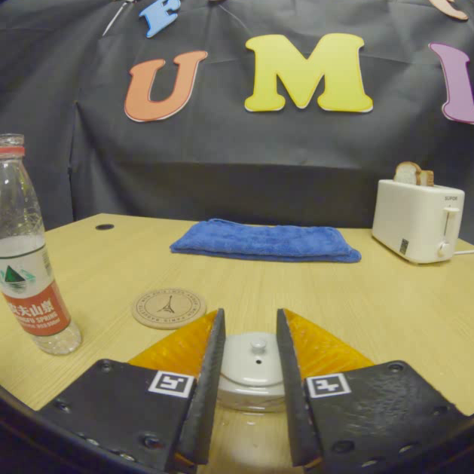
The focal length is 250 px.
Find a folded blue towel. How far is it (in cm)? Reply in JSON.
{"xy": [264, 240], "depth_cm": 50.4}
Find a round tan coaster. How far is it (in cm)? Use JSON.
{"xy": [168, 307], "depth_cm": 27.2}
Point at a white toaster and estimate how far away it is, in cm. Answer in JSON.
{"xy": [419, 219], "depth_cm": 39.3}
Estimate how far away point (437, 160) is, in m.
0.541
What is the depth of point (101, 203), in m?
0.942
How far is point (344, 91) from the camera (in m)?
0.574
